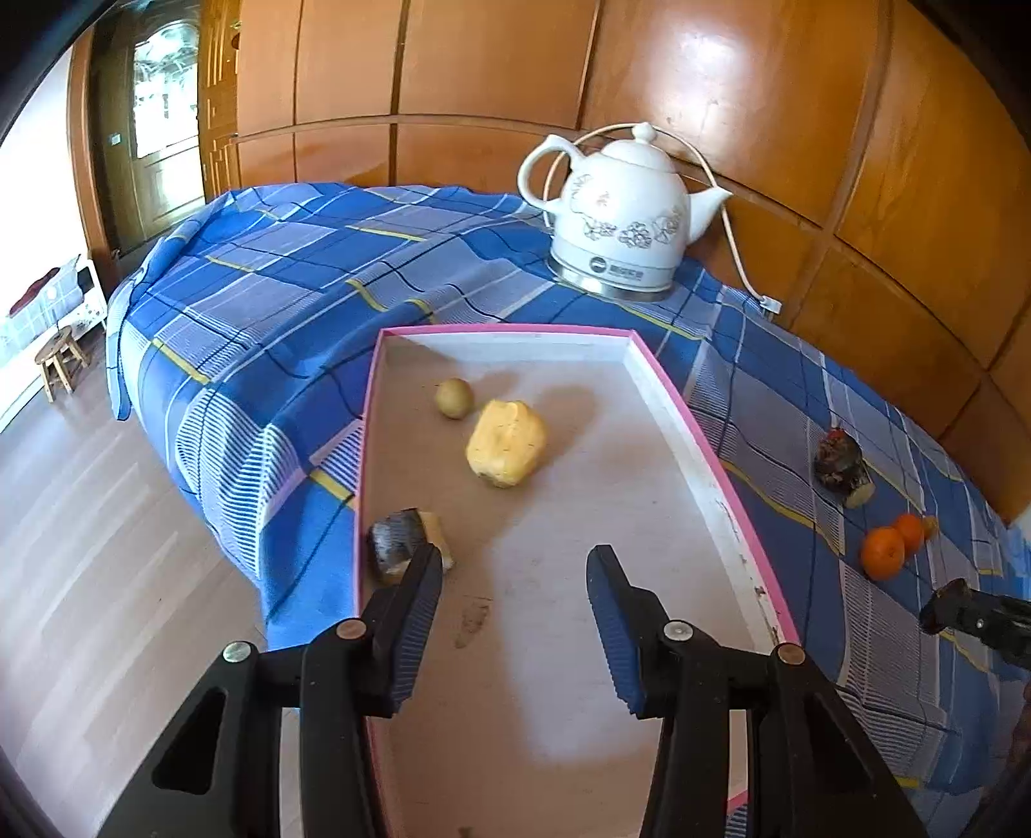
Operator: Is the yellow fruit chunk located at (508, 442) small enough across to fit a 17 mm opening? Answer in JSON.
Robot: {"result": false}
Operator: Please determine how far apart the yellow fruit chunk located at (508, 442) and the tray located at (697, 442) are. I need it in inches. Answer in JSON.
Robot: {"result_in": 4.4}
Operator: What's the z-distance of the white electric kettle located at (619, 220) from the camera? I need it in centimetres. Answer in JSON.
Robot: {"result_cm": 32.8}
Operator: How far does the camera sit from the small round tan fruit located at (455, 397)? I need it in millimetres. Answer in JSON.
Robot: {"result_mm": 229}
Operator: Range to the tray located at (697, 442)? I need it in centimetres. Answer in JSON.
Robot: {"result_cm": 21.7}
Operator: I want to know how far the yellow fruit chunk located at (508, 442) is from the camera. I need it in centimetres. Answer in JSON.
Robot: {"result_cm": 20.0}
